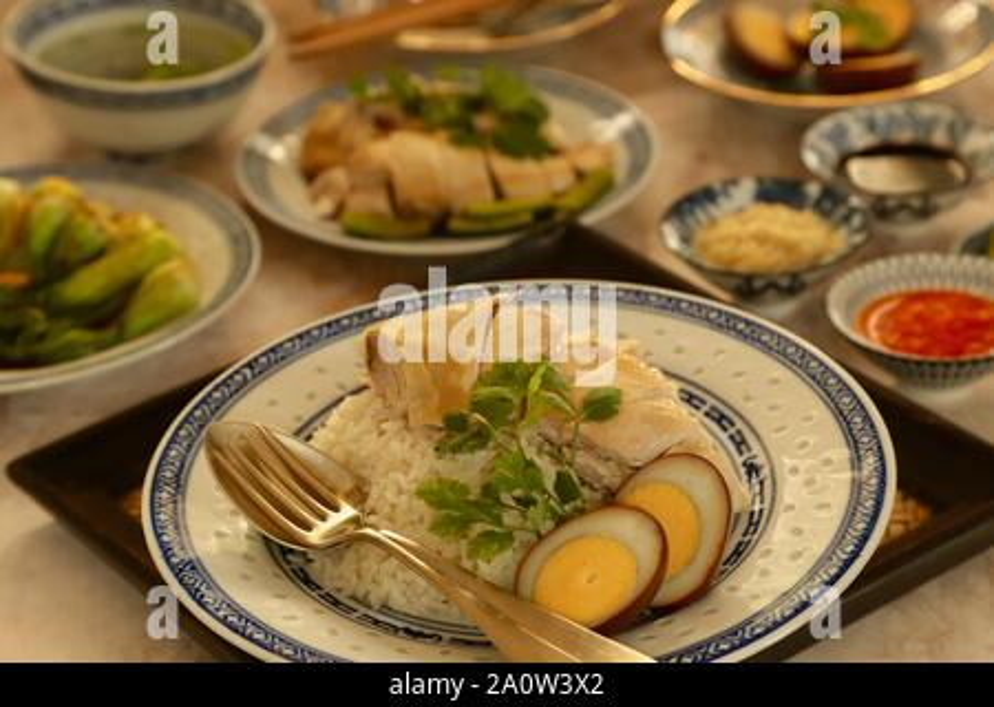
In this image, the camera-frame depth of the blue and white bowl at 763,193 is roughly 112.3 centimeters.
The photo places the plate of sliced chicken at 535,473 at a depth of 84.4 centimeters.
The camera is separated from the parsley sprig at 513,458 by 84.8 centimeters.
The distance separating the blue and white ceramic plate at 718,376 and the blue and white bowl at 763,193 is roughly 20.9 centimeters.
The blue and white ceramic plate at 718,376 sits 93.3 centimeters from the camera.
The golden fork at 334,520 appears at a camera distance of 86.9 centimeters.
